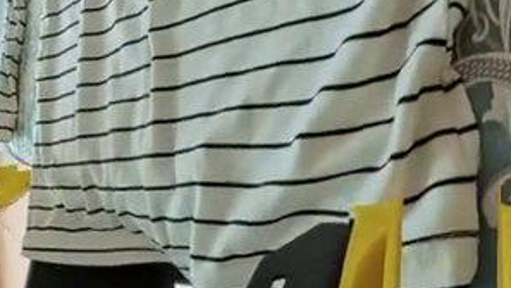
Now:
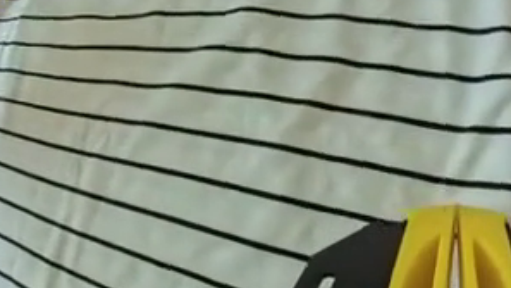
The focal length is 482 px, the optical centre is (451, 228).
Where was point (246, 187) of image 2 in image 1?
out of view
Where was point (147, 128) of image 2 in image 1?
out of view
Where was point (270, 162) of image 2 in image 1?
out of view
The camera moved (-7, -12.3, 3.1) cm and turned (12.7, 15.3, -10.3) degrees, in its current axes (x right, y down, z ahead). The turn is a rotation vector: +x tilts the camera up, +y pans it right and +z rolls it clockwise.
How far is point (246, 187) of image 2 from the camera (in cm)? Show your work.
Match in image 1: out of view, so can't triangulate
Depth by eye: about 24.4 cm
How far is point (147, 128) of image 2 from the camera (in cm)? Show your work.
Match in image 1: out of view, so can't triangulate
Depth by eye: about 26.1 cm
